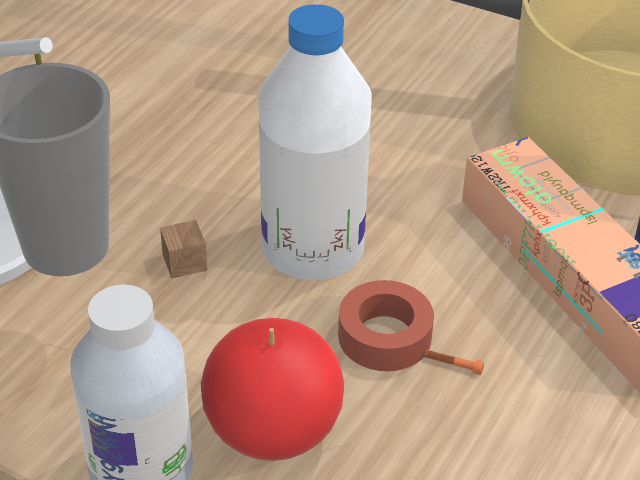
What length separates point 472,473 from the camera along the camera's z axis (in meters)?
0.684

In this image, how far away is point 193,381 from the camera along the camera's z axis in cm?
72.8

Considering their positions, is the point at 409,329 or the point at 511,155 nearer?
the point at 409,329

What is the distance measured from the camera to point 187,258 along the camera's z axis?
2.565ft

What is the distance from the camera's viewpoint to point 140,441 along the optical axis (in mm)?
629

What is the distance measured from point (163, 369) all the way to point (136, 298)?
3.6 centimetres

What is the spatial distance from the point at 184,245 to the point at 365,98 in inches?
5.68

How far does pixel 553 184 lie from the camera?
80.0 cm

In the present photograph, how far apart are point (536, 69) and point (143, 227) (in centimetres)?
27.3

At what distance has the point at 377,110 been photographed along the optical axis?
915mm

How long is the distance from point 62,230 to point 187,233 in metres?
0.130

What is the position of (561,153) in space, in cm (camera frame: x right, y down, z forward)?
(15.9, -5.7, 85.6)

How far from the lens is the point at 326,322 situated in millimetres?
763

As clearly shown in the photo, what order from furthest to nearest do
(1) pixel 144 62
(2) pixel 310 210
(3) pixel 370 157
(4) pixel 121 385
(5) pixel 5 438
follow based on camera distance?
(1) pixel 144 62 > (3) pixel 370 157 > (2) pixel 310 210 > (5) pixel 5 438 > (4) pixel 121 385

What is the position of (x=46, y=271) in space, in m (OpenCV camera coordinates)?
(-0.145, 0.017, 0.691)

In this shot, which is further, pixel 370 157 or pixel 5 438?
pixel 370 157

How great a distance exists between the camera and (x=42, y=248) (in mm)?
677

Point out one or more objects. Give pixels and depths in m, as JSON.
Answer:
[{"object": "bolt", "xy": [456, 361], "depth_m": 0.734}]
